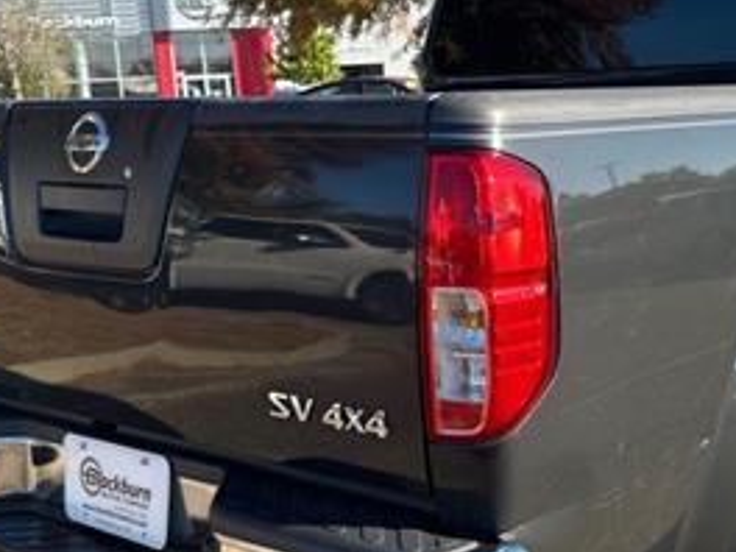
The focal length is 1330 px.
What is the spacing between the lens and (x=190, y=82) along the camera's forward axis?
4553cm

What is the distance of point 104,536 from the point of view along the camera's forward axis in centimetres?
288

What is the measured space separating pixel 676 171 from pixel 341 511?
86 centimetres

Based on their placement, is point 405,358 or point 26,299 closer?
point 405,358

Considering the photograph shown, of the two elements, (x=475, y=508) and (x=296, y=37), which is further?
(x=296, y=37)

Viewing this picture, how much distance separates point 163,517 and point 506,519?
2.67 feet

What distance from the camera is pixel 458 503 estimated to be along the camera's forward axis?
2.23 meters

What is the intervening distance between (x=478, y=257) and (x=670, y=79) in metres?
1.83

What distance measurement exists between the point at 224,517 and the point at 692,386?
0.89 metres

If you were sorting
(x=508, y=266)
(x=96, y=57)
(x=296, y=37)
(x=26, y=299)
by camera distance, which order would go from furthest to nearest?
(x=96, y=57) → (x=296, y=37) → (x=26, y=299) → (x=508, y=266)

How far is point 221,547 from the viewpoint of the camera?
243cm

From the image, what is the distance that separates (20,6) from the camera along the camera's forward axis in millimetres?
35873

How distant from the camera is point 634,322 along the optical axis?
231 centimetres

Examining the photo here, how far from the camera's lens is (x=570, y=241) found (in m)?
2.20

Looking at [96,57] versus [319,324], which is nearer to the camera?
[319,324]

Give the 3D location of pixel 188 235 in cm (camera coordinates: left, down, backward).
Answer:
(33, -8, -256)

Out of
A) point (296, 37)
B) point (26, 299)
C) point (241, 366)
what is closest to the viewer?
point (241, 366)

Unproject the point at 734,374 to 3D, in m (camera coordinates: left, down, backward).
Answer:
(-0.71, 0.19, -2.51)

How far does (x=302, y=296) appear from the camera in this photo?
7.73 ft

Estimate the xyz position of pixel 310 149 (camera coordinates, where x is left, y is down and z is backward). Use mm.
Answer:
(96, -220, -2329)

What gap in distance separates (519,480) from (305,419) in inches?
17.0

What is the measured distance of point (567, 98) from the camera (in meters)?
2.28

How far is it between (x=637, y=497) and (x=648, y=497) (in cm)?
3
